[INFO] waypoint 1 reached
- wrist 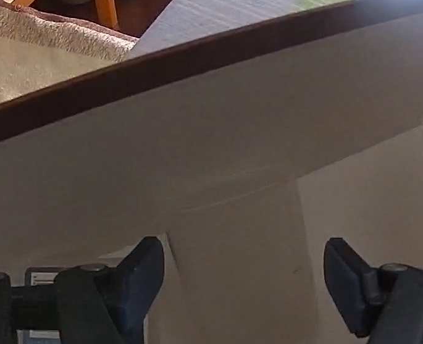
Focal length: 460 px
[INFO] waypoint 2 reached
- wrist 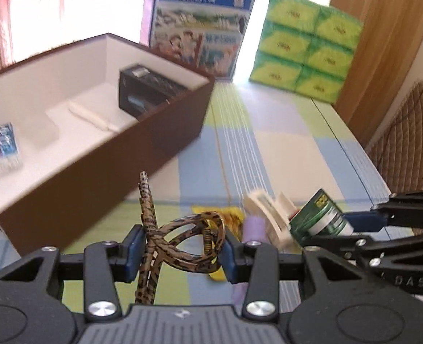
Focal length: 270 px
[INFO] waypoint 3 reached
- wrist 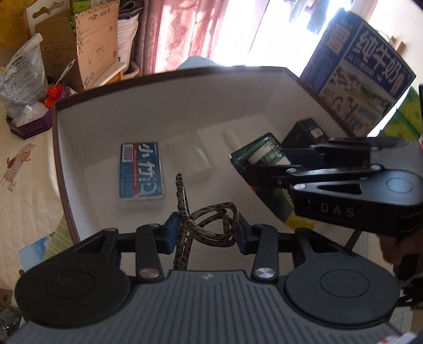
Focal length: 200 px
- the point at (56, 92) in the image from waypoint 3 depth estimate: 57.8 centimeters.
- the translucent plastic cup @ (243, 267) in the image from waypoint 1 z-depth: 20.5 centimeters.
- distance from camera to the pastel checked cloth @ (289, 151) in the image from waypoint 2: 50.3 centimeters.
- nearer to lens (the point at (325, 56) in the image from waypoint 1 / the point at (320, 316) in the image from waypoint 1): The point at (325, 56) in the image from waypoint 1.
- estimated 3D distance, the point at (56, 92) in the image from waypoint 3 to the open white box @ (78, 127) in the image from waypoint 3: 67.0 centimeters.
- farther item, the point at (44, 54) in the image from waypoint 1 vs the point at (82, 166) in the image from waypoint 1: The point at (44, 54) in the image from waypoint 1.
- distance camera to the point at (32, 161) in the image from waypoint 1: 12.5 centimeters.
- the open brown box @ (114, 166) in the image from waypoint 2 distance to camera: 27.4 centimeters.
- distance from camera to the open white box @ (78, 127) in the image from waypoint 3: 17.5 centimeters.
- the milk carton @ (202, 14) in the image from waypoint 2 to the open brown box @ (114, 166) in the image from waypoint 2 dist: 38.8 centimeters.
